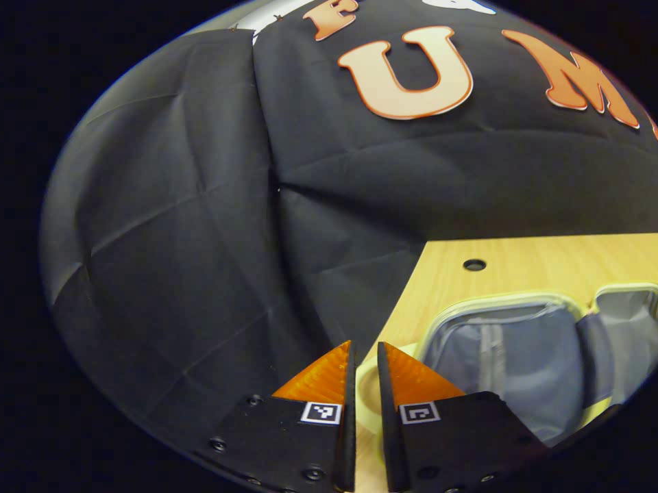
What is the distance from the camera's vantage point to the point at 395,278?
65.3 cm

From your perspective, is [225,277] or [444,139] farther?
[225,277]

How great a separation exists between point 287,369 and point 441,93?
99.1cm

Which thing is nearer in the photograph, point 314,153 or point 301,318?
point 314,153

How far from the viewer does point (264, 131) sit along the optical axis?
57.2 centimetres

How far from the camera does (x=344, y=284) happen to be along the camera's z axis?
71.3 centimetres

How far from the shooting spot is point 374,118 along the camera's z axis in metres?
0.420

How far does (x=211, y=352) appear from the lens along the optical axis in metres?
0.480

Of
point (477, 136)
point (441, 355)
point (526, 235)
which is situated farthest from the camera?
point (526, 235)

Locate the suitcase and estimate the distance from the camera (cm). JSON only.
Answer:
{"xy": [517, 348], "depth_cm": 16.1}

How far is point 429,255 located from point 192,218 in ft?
2.022

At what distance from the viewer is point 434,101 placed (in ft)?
1.065

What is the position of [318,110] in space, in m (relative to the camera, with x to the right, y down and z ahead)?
(-0.046, -0.405, 0.470)

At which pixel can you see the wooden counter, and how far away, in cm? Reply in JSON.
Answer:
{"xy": [545, 256], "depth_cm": 30.7}

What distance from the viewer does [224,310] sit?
529 millimetres

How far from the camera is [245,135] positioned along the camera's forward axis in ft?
1.752

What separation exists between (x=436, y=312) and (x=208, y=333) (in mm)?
563

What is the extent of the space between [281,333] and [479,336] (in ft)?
1.947

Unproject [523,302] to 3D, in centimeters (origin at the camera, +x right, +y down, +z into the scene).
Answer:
(25.8, 8.8, 19.7)
